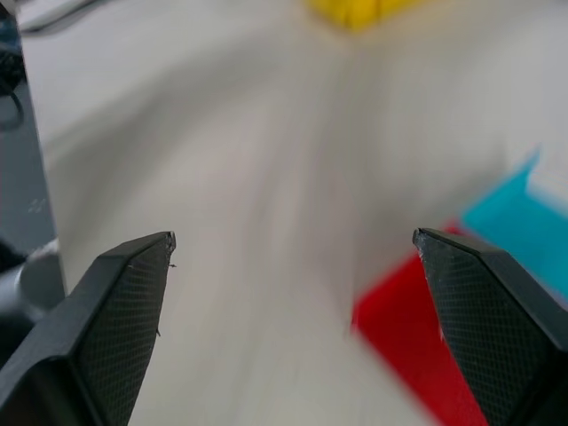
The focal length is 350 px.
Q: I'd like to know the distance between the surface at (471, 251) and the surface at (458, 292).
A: 11 mm.
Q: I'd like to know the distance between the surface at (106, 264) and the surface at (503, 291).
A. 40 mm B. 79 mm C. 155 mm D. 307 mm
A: B
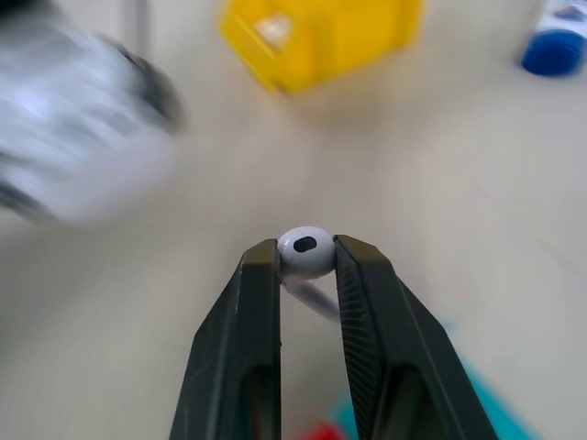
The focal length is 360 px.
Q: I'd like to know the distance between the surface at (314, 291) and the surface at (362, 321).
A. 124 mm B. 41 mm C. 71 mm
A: B
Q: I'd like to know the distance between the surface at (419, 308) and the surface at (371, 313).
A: 10 mm.
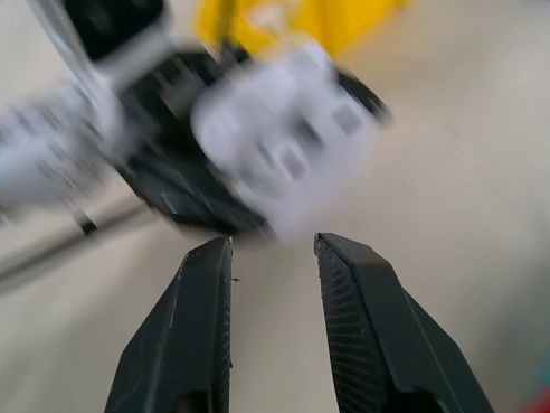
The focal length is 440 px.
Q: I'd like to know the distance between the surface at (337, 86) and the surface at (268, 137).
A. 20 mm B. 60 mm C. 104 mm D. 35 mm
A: D
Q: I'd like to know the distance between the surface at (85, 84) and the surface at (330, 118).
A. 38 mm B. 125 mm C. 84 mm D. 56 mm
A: B
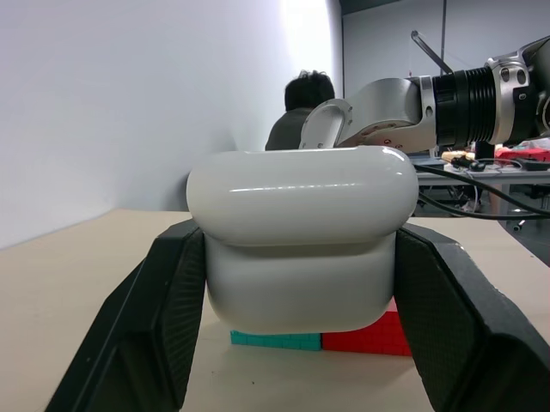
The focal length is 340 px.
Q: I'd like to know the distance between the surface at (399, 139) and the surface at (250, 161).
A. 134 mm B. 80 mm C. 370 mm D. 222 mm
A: D
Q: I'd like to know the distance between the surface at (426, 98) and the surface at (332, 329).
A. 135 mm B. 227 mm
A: B
